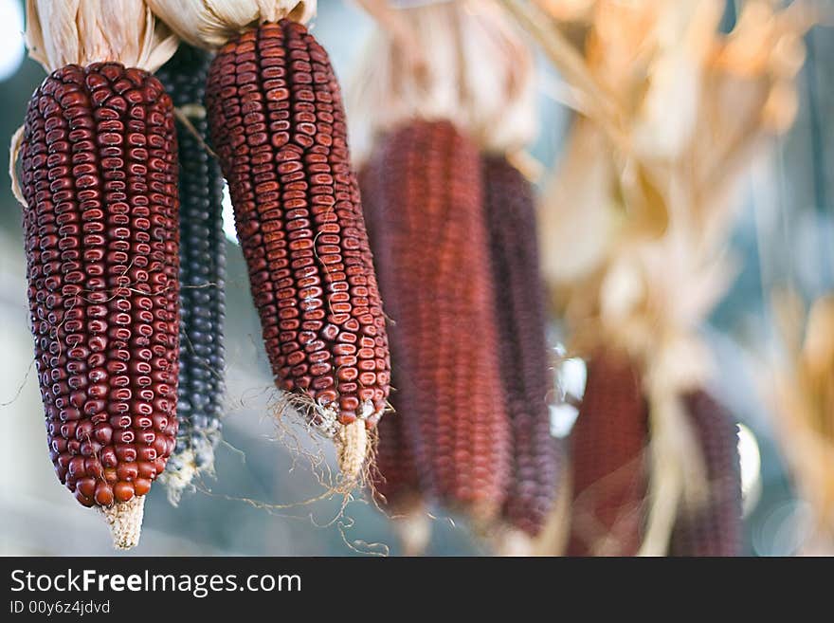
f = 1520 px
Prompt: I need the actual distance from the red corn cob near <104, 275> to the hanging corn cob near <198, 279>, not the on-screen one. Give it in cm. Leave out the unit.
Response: 5.3

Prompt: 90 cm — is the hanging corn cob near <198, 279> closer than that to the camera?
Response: Yep

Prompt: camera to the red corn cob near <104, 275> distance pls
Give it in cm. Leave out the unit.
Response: 49.1

